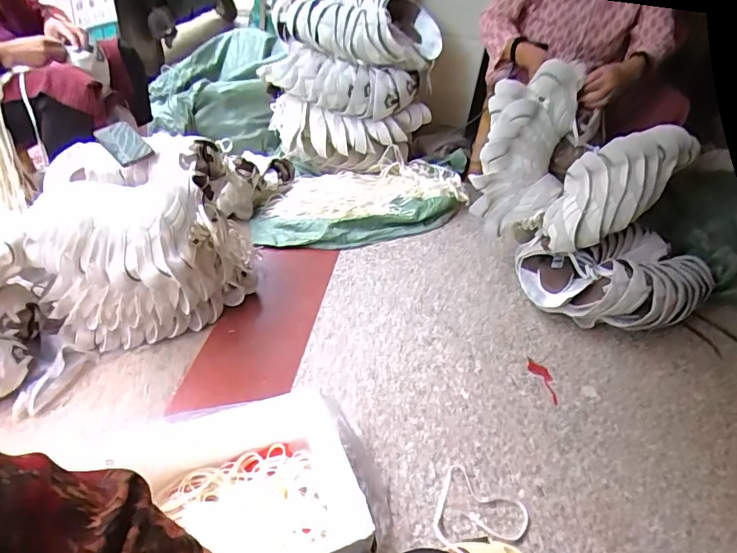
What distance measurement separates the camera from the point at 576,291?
120.6cm

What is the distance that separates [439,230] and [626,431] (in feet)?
2.311

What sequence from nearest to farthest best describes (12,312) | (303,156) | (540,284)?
(12,312), (540,284), (303,156)

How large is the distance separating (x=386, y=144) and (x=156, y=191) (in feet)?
2.309

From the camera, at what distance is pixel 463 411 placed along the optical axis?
3.306ft

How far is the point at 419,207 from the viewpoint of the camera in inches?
58.15

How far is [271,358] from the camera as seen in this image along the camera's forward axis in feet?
3.630

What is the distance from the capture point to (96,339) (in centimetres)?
106.3

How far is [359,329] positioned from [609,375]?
56.8 centimetres

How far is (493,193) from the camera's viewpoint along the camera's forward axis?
1.214 m

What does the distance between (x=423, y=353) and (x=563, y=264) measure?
0.465 metres

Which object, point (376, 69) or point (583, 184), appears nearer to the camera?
point (583, 184)

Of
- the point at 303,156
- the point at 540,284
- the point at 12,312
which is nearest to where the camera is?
the point at 12,312

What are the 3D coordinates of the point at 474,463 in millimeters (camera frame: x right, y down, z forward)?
(196, 347, 924)

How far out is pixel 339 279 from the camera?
1274 mm

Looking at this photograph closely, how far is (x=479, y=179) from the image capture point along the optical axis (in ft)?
3.949

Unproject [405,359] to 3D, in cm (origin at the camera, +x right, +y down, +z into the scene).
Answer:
(8.1, 18.2, 108.7)

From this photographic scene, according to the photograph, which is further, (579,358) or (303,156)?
(303,156)

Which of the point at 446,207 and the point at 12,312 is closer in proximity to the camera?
the point at 12,312

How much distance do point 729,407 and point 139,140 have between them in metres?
1.444

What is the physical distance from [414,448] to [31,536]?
2.575 ft

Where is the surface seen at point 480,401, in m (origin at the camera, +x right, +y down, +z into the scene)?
(0.232, 0.260, 1.029)

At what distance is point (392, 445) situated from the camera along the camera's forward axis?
93.6 cm
